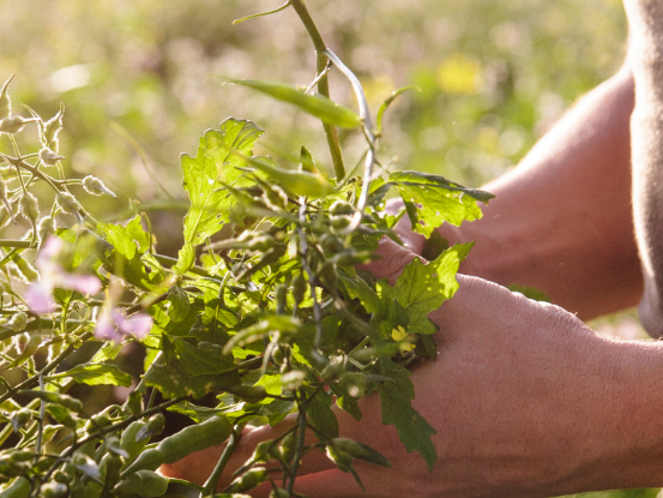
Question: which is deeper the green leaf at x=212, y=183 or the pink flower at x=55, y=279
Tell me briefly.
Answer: The green leaf, it's more distant.

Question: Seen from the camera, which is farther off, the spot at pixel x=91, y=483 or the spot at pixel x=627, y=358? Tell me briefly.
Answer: The spot at pixel x=627, y=358 is deeper.

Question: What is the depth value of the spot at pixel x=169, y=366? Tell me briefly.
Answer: I'd estimate 53.4 centimeters.

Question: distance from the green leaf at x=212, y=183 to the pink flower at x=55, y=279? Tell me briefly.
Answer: Roughly 10.2 centimeters.

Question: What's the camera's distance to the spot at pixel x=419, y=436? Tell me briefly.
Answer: Approximately 53.3 centimeters.

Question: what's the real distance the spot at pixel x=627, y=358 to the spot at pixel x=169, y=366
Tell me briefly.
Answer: Somewhere around 23.2 centimeters.

